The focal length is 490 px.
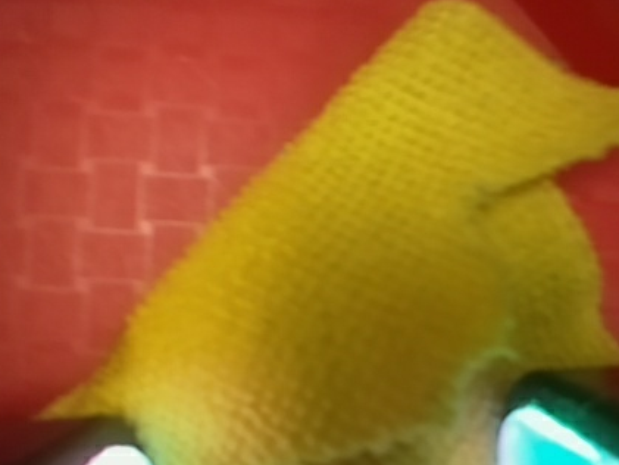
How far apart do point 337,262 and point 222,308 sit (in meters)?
0.019

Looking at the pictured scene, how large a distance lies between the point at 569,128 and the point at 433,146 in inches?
0.92

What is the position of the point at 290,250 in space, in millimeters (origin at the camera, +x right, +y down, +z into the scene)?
(-3, 3, 77)

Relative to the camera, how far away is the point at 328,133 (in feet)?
0.261

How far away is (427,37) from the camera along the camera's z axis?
0.266 feet

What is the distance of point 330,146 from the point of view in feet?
0.260

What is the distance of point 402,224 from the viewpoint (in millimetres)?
78

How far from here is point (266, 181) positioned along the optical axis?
79mm

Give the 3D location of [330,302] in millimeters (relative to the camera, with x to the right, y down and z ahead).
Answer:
(3, 11, 76)

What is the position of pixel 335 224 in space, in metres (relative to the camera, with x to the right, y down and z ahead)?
(0.004, -0.001, 0.078)

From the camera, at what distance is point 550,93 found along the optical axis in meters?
0.080

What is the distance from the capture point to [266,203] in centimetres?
7.8

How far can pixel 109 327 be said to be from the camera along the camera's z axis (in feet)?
0.246

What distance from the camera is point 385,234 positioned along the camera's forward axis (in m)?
0.078
